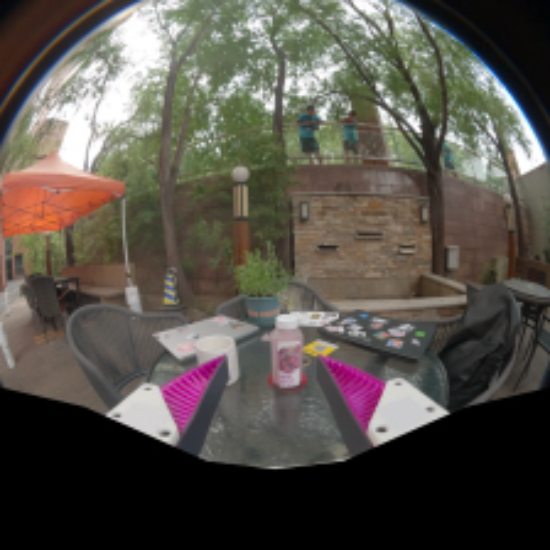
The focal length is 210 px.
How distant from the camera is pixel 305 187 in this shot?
324.4cm

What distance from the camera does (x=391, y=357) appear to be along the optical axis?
18.69 inches

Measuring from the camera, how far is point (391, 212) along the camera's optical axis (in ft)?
10.437

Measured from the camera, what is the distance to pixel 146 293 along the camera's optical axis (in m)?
3.298

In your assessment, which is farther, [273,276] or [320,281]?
[320,281]

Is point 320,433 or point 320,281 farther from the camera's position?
point 320,281

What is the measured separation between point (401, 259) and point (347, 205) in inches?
53.28

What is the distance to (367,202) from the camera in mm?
3188

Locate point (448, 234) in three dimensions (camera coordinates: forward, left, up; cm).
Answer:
(296.2, -320.0, 73.2)

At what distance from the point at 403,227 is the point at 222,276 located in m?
3.161

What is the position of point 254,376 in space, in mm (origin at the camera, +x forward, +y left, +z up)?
(449, 51, -236)

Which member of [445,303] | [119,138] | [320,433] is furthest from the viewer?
[119,138]

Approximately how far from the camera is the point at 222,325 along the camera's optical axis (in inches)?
28.89

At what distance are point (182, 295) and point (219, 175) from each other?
194.3cm

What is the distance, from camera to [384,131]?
291.9 centimetres

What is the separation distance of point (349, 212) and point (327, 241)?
0.616 meters

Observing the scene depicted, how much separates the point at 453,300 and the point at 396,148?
2886mm

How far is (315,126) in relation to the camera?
304.4 centimetres

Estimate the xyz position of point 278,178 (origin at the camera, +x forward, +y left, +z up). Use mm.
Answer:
(2759, -32, 1321)

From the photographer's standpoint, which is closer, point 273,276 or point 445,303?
point 273,276

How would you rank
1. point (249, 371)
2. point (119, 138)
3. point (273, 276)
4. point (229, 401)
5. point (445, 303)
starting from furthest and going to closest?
point (119, 138), point (445, 303), point (273, 276), point (249, 371), point (229, 401)

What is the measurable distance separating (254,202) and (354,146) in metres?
2.104

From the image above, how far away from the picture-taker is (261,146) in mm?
2696
